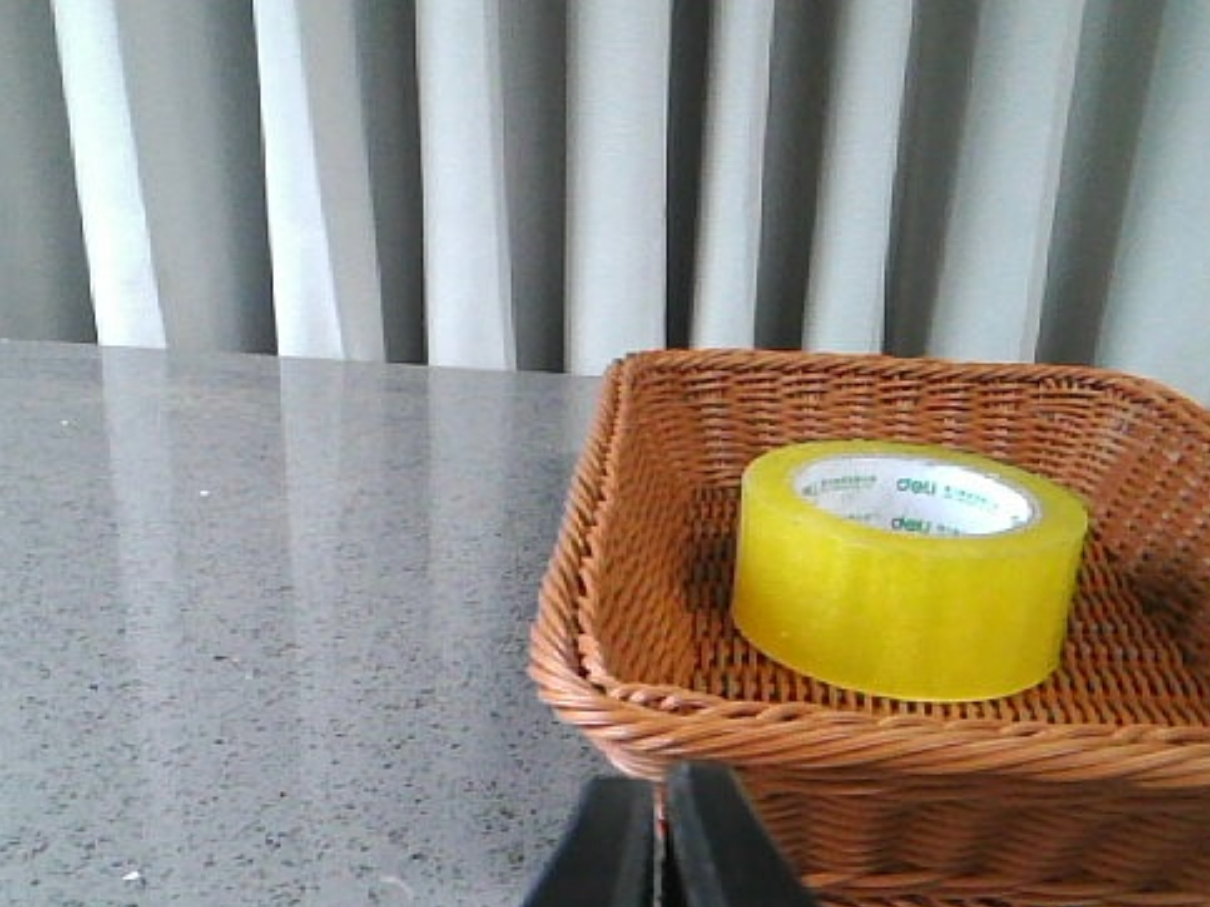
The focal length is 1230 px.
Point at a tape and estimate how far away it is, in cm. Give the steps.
Location: (908, 572)
Opposite edges: (737, 554), (1074, 588)
Span in pixels = √((1074 - 737)² + (588 - 554)²) = 339 px
Physical span ≈ 10.5 cm
Distance = focal length · physical span / span in pixels = 1230 · 10.5 / 339 = 38.1 cm
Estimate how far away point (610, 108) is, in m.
0.719
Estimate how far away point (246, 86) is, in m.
0.728
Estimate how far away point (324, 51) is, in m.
0.698
